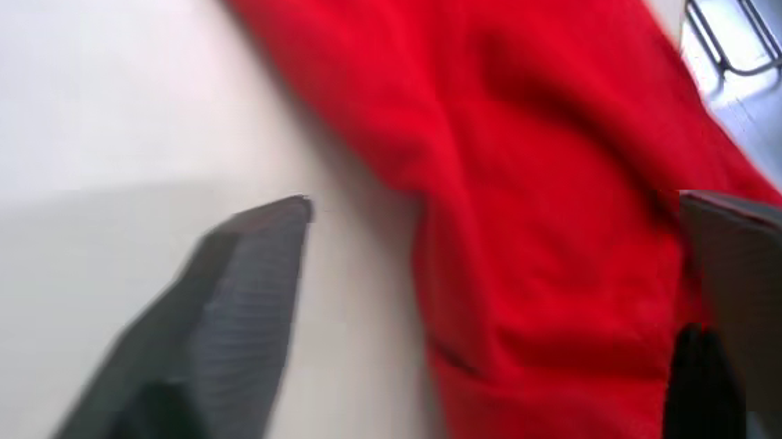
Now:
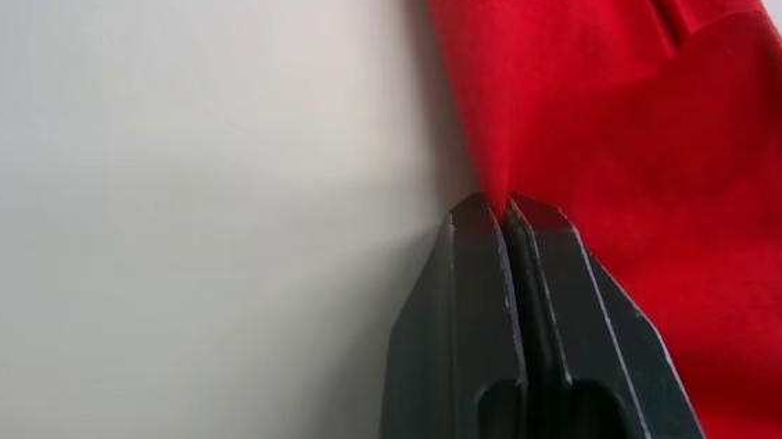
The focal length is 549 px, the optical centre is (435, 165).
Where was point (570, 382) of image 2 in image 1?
on the gripper
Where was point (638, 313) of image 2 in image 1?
on the gripper
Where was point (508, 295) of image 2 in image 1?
on the gripper
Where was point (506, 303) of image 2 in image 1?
on the gripper
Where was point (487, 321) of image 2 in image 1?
on the gripper
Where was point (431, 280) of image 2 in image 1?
on the gripper
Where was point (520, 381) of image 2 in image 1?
on the gripper
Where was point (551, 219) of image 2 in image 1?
on the gripper
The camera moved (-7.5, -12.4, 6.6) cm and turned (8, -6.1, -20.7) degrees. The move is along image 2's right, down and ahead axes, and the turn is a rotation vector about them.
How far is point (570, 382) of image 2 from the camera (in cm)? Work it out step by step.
Match in image 1: it moves with the camera, so can't triangulate
Depth by eye ≈ 5.6 cm
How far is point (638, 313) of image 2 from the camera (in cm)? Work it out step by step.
Match in image 1: it moves with the camera, so can't triangulate
Depth by eye ≈ 6.5 cm
